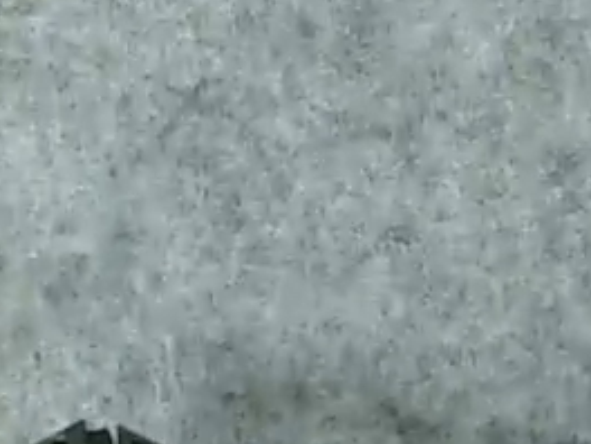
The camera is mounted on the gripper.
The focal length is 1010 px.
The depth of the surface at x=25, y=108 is 16.5 centimeters.
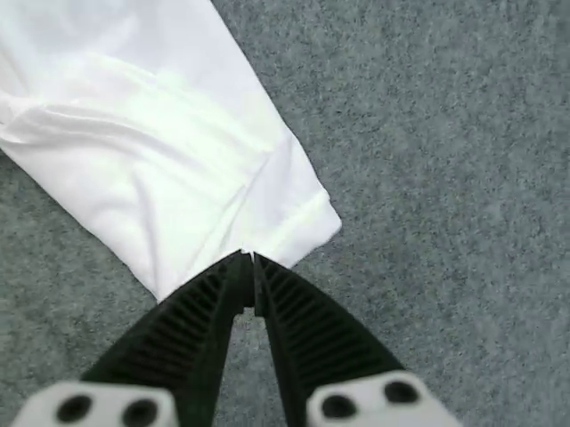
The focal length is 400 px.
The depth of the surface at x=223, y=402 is 28.9 centimeters.
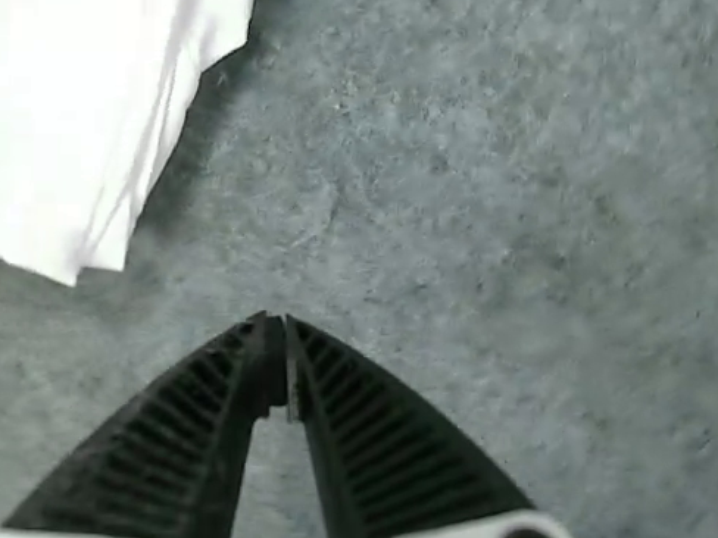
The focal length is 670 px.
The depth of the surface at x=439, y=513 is 8.6 centimeters.
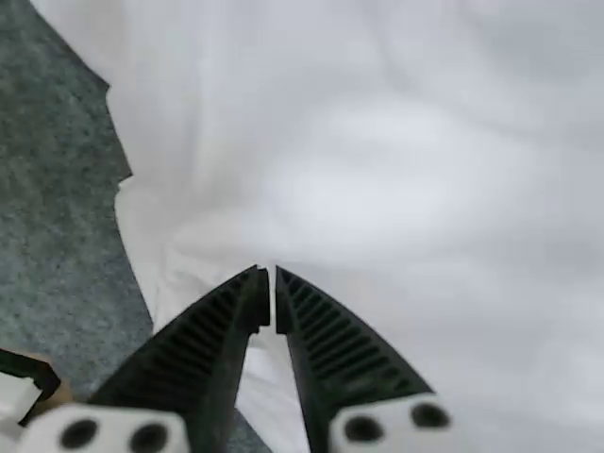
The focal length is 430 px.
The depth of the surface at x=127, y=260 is 15.0 centimeters.
